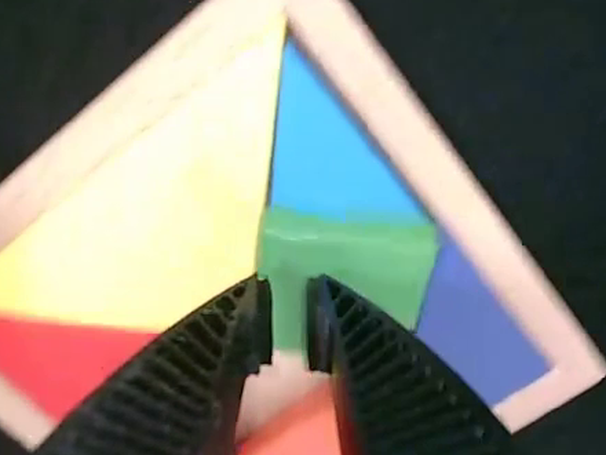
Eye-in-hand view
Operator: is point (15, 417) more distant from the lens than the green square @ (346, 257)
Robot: yes
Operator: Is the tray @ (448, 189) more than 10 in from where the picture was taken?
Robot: no
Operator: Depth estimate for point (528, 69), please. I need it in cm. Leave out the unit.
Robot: 13.5
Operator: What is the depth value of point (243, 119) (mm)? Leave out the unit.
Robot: 135
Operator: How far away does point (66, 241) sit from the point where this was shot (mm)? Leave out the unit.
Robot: 145
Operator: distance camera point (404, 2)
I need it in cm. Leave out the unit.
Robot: 12.8
